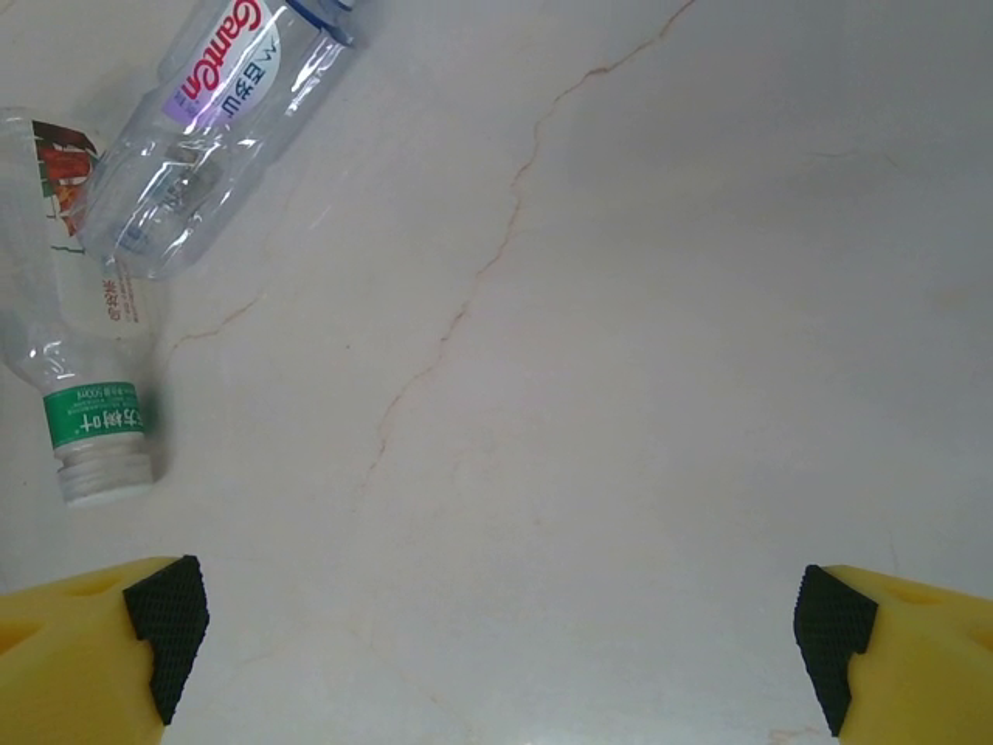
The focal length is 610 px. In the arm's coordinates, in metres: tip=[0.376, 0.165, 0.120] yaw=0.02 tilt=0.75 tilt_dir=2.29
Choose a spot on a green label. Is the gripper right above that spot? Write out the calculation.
Green label: pixel (84, 412)
Spot straight below the gripper: (681, 508)
Offset right in the picture ≈ -0.279 m
Offset up in the picture ≈ 0.030 m
Picture right, in the arm's axes = (cos(yaw), sin(yaw)) = (cos(0.02), sin(0.02)) = (1.000, 0.020)
Picture up, in the arm's axes = (-sin(yaw), cos(yaw)) = (-0.020, 1.000)
Move = offset right × picture right + offset up × picture up = -0.279 × (1.000, 0.020) + 0.030 × (-0.020, 1.000) = (-0.280, 0.024) m
Goal = tip + move = (0.376, 0.165) + (-0.280, 0.024) = (0.096, 0.189) m
Distance to move = √((-0.280)² + 0.024²) = 0.281 m
Lined up (within 0.02 m)? 0.281 ≥ 0.02, so no
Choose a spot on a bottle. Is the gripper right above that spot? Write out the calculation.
Bottle: pixel (250, 65)
Spot straight below the gripper: (681, 508)
Offset right in the picture ≈ -0.150 m
Offset up in the picture ≈ 0.163 m
Picture right, in the arm's axes = (cos(yaw), sin(yaw)) = (cos(0.02), sin(0.02)) = (1.000, 0.020)
Picture up, in the arm's axes = (-sin(yaw), cos(yaw)) = (-0.020, 1.000)
Move = offset right × picture right + offset up × picture up = -0.150 × (1.000, 0.020) + 0.163 × (-0.020, 1.000) = (-0.153, 0.160) m
Goal = tip + move = (0.376, 0.165) + (-0.153, 0.160) = (0.223, 0.325) m
Distance to move = √((-0.153)² + 0.160²) = 0.221 m
Lined up (within 0.02 m)? 0.221 ≥ 0.02, so no
